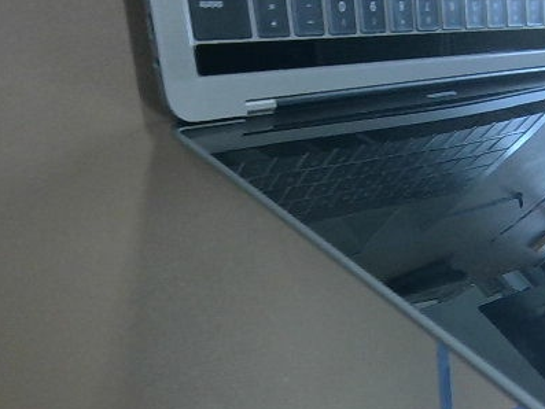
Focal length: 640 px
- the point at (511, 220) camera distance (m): 0.209
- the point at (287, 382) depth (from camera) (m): 0.279
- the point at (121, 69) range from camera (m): 0.230
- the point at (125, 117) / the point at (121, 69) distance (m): 0.016
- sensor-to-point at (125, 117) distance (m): 0.231
